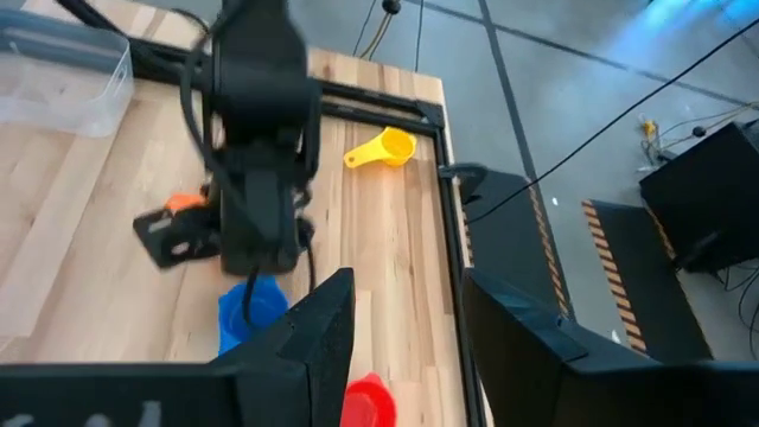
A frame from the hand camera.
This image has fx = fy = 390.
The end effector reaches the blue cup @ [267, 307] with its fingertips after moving 151 mm to the left, 227 mm down and 324 mm forward.
